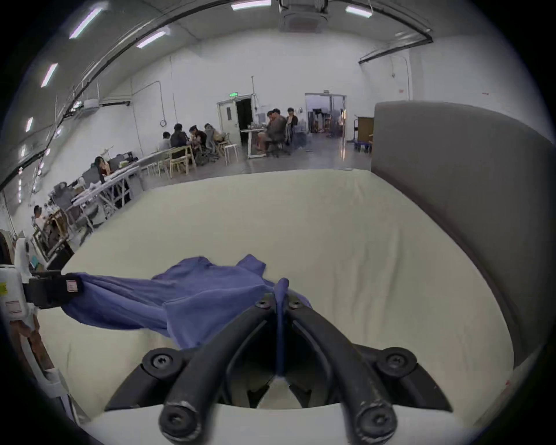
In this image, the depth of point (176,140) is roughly 123.0 inches.
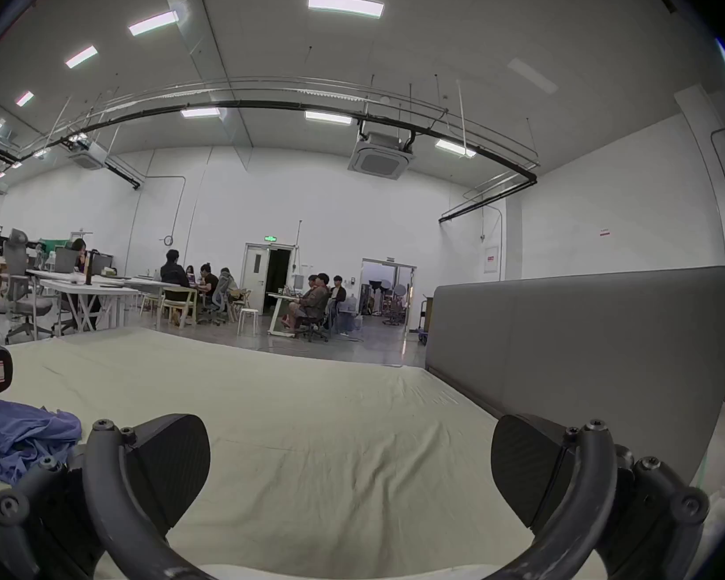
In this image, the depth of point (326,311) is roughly 192.1 inches.
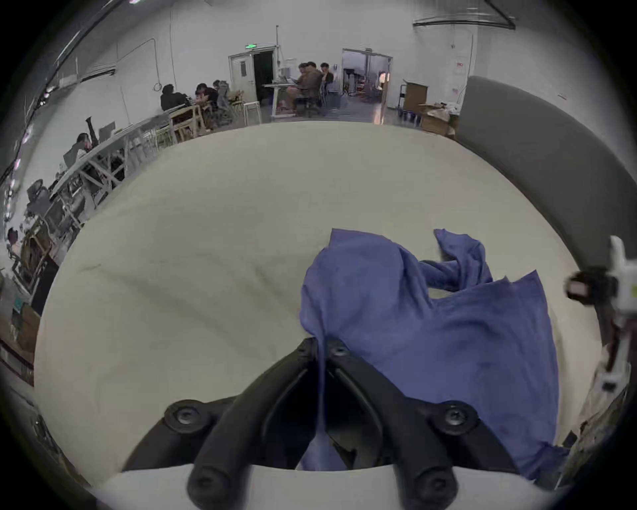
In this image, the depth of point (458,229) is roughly 12.1 inches.
